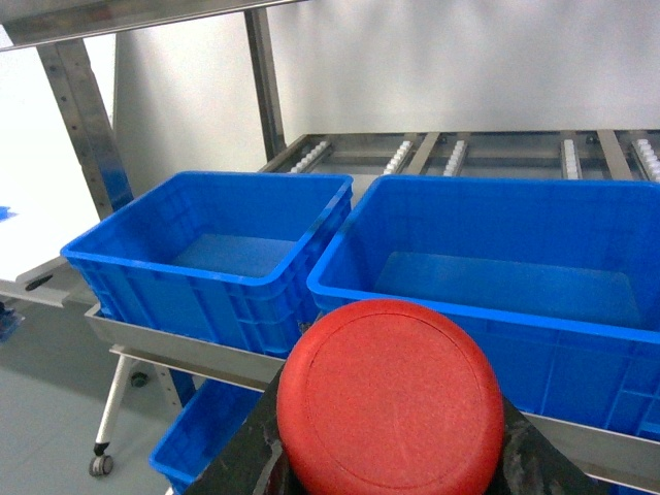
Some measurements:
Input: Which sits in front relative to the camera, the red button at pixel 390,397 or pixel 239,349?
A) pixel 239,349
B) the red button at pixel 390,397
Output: B
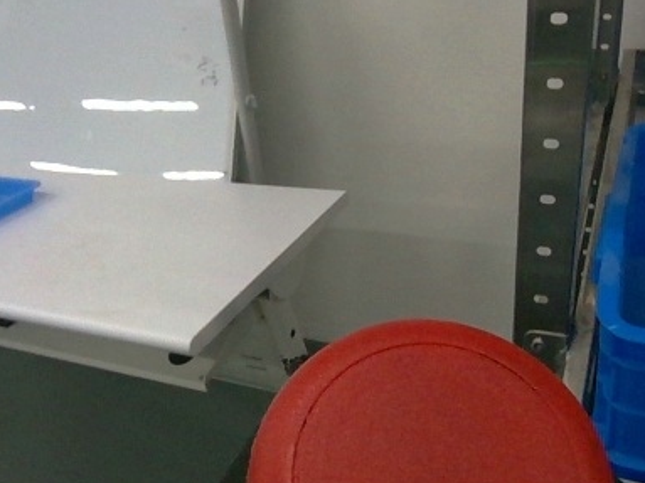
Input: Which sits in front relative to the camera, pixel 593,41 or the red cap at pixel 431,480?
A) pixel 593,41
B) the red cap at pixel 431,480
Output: B
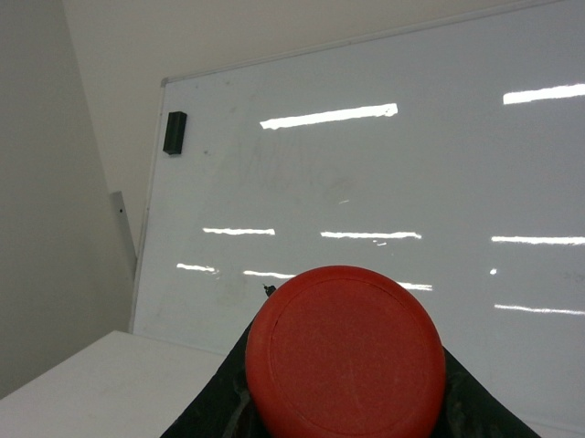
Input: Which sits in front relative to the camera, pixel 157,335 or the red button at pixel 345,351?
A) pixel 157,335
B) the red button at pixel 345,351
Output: B
